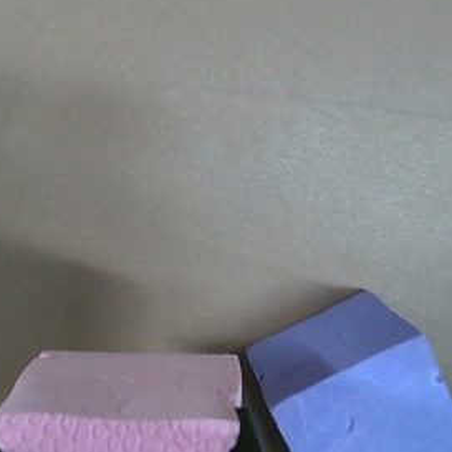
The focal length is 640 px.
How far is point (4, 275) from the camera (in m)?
0.27
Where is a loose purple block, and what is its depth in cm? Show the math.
Location: (360, 401)
Opposite edges: (288, 448), (441, 373)
Size in pixels = sqrt((441 - 288)^2 + (448 - 373)^2) = 170 px
Physical size: about 6.1 cm
Depth = focal length * physical size / size in pixels = 640 * 6.1 / 170 = 23.0 cm
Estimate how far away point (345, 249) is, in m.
0.28
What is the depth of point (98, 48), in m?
0.26
